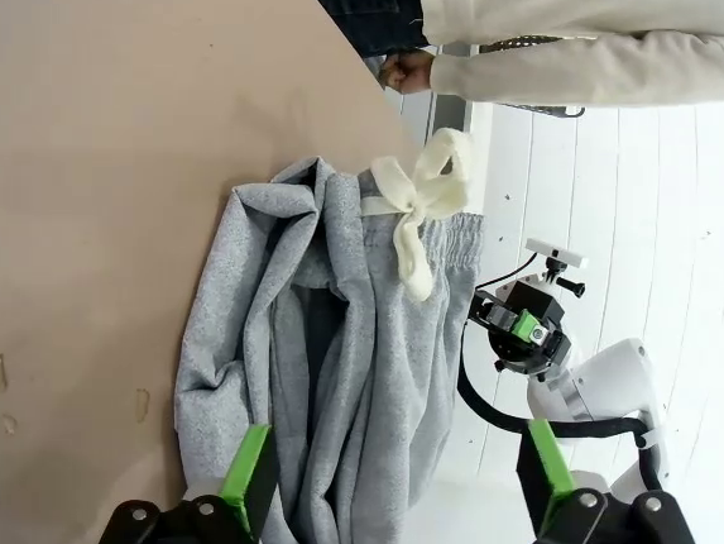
The camera sees point column 622, row 296 at a depth of 1.634 meters.
From the lens, point column 487, row 227 is about 1.766 meters away.
Checking point column 193, row 463 against point column 32, row 205, the one with less depth is point column 32, row 205.
In the real scene, point column 483, row 438 and point column 32, row 205 are separated by 1.867 meters, point to point.
When point column 177, row 475 and point column 483, row 438 are compared by distance to the camera, the closer is point column 177, row 475.
A string stretched from point column 57, row 205 to point column 177, row 475 would measure 0.106 meters.
The camera sees point column 57, row 205 at a depth of 0.091 meters.
The distance from point column 193, row 463 to point column 487, row 227 is 1.733 meters.
